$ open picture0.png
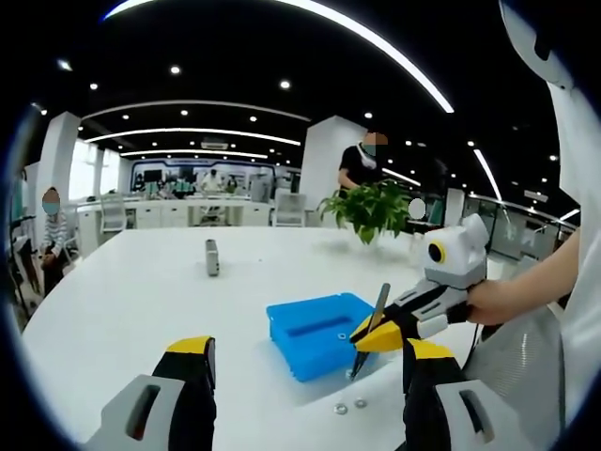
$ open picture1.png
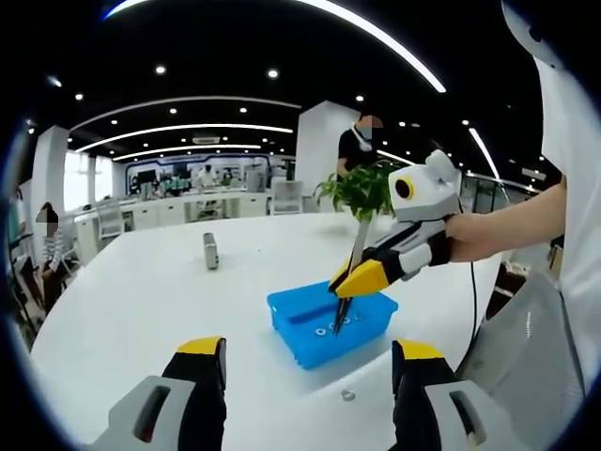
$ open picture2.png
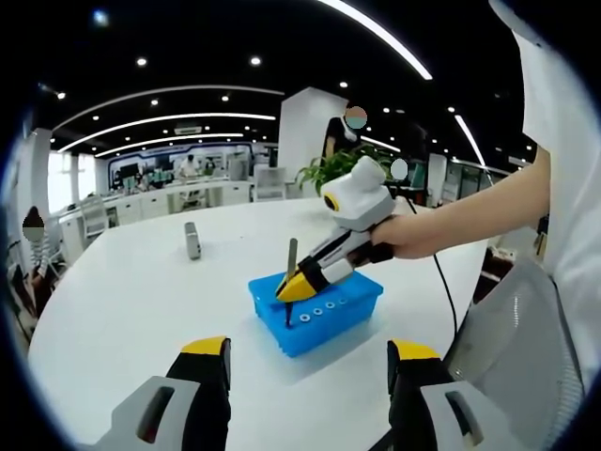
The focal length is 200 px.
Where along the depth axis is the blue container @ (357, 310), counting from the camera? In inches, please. 10.1 inches
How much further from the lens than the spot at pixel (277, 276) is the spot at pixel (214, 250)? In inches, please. 7.6 inches
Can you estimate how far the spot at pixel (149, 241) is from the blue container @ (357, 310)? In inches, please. 27.2 inches
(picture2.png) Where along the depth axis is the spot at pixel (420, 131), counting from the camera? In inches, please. 64.6 inches
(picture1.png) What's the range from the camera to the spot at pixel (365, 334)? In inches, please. 9.9 inches
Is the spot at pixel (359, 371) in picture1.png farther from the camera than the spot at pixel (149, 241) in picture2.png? No
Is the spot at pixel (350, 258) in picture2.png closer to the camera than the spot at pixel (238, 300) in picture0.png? Yes
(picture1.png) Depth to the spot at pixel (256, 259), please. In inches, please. 21.3 inches
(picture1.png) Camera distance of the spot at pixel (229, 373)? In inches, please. 7.6 inches
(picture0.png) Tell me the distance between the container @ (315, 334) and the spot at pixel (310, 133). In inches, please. 162.2 inches
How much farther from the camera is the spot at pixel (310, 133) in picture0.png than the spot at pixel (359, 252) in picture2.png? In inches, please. 134.3 inches
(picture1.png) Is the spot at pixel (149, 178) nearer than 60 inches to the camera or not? No
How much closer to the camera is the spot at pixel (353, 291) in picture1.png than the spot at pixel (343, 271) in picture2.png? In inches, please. 1.6 inches
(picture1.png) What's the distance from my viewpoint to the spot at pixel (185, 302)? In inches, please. 12.5 inches
